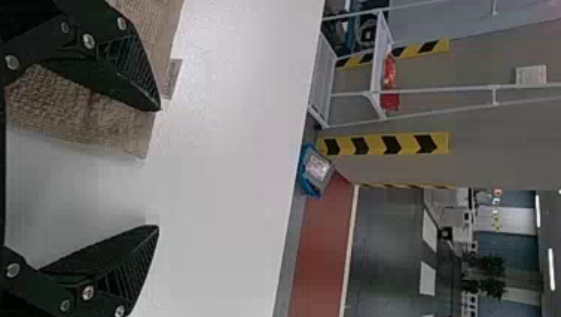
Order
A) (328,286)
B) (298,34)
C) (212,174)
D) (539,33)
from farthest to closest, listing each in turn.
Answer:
(328,286), (539,33), (298,34), (212,174)

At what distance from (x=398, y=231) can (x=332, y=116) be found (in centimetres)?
270.5

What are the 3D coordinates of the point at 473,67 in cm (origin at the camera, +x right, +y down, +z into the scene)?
(108.4, -50.9, 182.7)

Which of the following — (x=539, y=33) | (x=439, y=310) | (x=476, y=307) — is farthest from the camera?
(x=476, y=307)

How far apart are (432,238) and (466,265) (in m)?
7.092

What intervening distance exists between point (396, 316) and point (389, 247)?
107.7cm

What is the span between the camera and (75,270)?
144 mm

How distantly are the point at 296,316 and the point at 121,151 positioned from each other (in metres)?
2.033

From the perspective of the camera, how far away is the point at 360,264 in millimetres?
3003

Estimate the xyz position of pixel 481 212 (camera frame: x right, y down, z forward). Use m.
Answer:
(7.418, 1.984, 11.935)

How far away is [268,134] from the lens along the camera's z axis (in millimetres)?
308

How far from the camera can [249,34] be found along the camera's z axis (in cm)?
28.8

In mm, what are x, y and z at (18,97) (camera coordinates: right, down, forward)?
(-115, -27, 139)

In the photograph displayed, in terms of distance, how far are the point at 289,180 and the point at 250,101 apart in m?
0.095

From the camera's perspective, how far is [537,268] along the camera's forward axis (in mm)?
11341

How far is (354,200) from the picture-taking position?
9.388 feet

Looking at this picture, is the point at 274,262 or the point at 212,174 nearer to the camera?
the point at 212,174

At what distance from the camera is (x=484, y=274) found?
1217.4cm

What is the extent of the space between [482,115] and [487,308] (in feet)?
44.495

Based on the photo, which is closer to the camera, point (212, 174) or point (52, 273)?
point (52, 273)

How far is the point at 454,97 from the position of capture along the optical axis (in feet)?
5.976

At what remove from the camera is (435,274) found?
24.092ft
